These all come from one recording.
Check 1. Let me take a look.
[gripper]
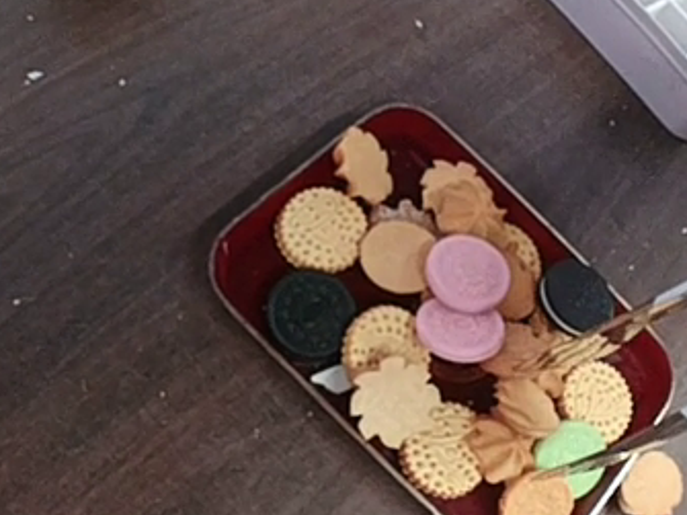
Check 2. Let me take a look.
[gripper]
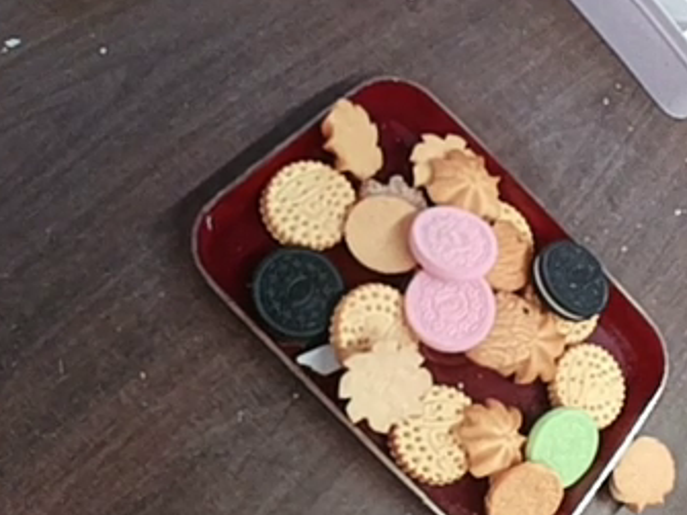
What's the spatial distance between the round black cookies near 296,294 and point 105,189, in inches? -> roughly 4.5 inches
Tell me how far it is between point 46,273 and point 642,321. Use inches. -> roughly 12.7 inches
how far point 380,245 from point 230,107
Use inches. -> roughly 4.5 inches
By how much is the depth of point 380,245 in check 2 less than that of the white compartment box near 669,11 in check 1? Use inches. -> 4.0 inches
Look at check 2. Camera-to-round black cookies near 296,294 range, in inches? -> roughly 12.9 inches
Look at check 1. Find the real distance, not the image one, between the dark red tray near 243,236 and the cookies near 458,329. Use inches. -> roughly 4.7 inches
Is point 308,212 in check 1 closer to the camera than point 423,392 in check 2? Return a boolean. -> false
